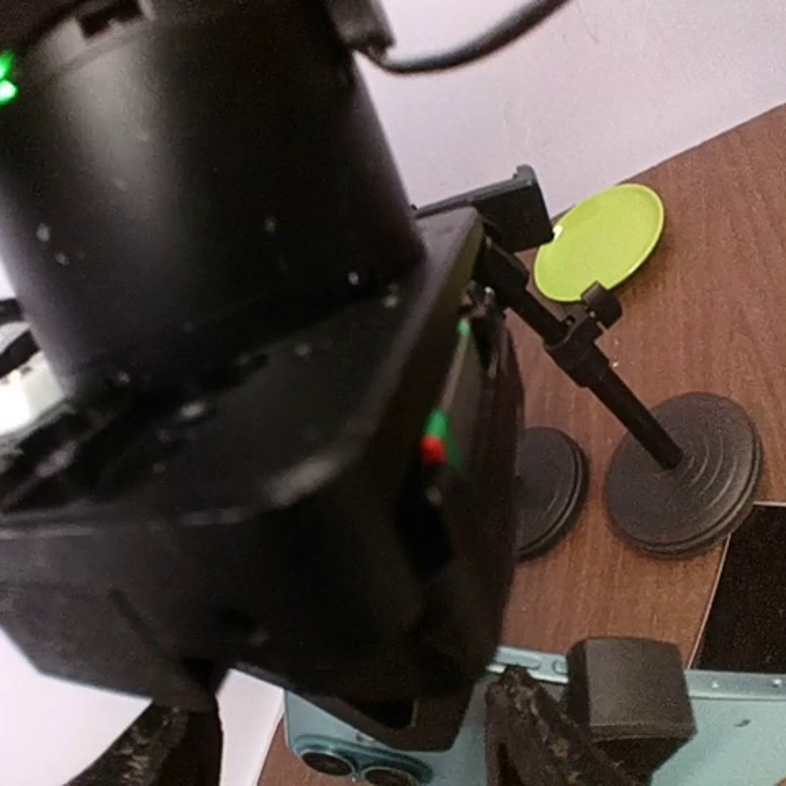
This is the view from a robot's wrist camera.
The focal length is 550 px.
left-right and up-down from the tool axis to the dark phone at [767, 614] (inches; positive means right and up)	[8.6, -4.0]
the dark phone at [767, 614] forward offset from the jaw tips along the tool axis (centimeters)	9.3
